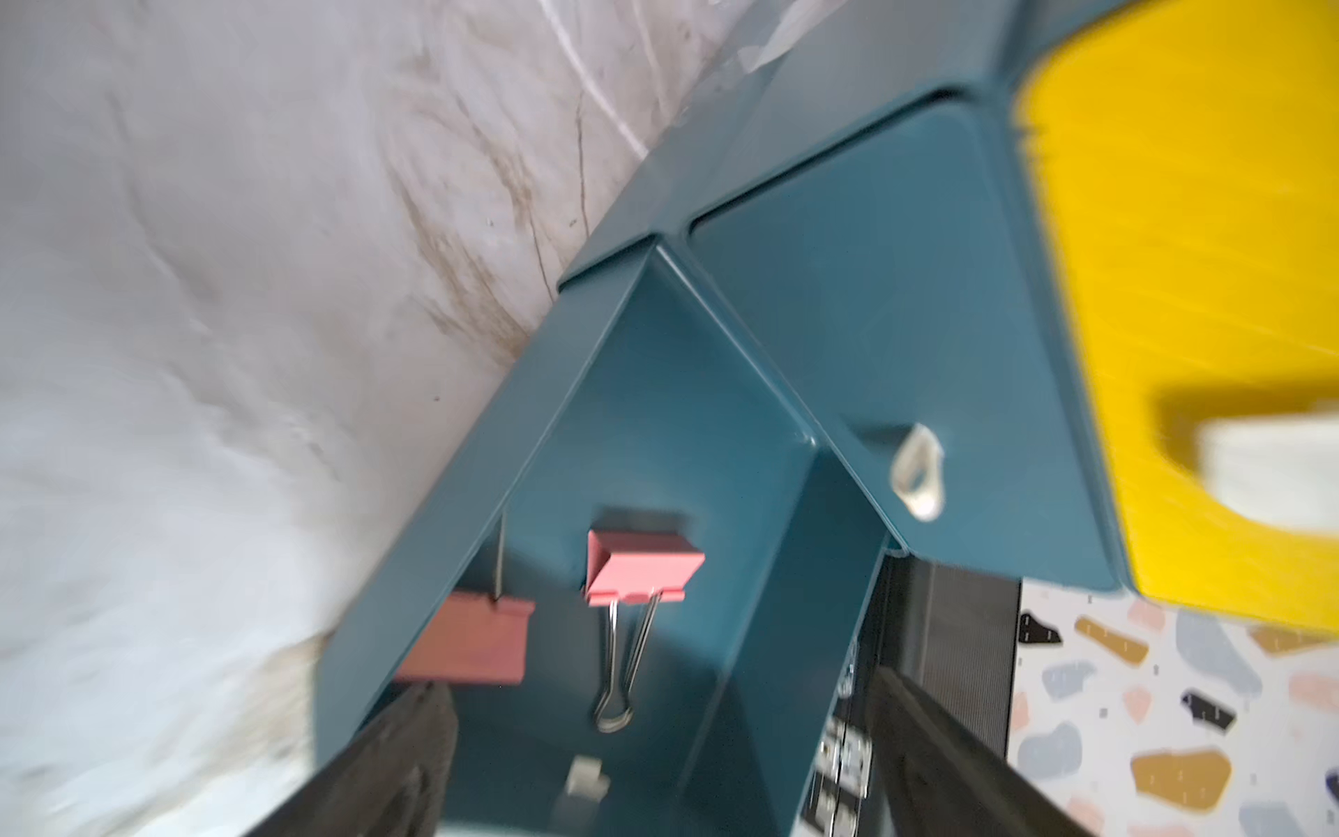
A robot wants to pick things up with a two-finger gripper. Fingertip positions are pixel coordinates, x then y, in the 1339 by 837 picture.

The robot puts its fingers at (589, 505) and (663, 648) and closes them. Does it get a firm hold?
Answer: No

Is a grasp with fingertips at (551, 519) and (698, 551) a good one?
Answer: No

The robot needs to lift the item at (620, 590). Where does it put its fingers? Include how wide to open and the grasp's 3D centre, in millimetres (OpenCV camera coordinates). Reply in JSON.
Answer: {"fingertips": [[552, 566], [695, 586]], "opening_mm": 77, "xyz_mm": [-13, 58, 205]}

